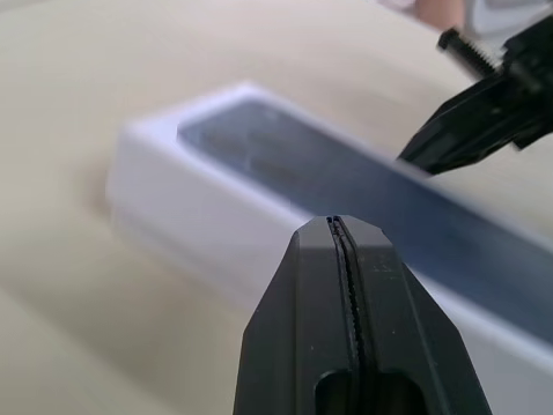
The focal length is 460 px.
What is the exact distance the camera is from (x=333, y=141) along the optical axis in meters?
0.18

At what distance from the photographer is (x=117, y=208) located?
0.461 ft

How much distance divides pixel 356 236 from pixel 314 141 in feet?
0.34

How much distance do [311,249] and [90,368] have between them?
8.2 cm

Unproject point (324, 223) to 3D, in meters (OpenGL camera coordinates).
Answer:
(0.010, -0.003, -0.089)

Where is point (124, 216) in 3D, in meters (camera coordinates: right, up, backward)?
(-0.046, -0.003, -0.140)

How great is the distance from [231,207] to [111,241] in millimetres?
58

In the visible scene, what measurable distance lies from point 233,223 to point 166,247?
26 mm

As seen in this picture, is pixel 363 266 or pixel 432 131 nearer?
pixel 363 266

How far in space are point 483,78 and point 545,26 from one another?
3.7 centimetres

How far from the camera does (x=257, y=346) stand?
6.5cm

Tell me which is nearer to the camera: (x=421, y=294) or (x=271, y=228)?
(x=421, y=294)

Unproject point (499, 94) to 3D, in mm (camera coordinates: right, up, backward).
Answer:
(106, 54, -210)

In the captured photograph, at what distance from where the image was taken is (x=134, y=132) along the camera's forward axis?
0.13m

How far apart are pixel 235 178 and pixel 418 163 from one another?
0.403 feet

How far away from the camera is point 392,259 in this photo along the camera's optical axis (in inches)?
2.90

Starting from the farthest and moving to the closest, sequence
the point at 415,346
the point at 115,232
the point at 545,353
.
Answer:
the point at 115,232
the point at 545,353
the point at 415,346

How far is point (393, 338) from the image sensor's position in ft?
0.20

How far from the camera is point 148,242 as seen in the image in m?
0.14

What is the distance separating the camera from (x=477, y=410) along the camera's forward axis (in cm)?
5.6

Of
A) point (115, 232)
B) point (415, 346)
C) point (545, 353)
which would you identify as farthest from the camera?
point (115, 232)

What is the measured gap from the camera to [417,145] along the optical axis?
8.63 inches

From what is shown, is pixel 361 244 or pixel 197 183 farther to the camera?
pixel 197 183
